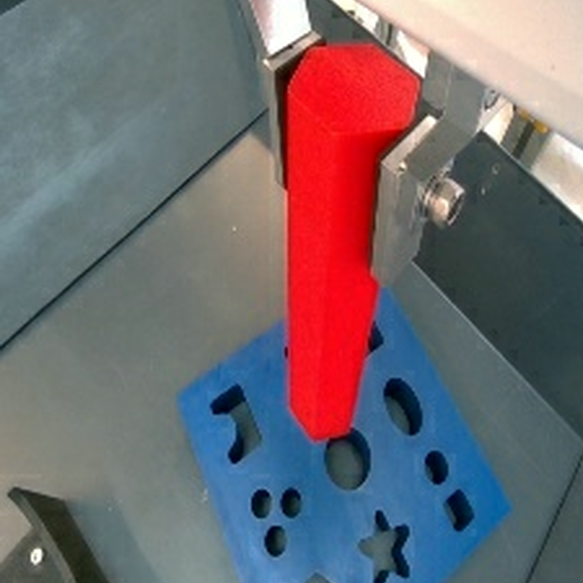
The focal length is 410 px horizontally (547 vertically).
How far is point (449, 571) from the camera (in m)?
0.345
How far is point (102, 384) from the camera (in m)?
0.434
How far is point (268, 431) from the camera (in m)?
0.377
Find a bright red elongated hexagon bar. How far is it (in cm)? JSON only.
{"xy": [345, 107], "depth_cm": 12.0}
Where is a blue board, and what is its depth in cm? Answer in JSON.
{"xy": [382, 514], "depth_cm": 36.2}
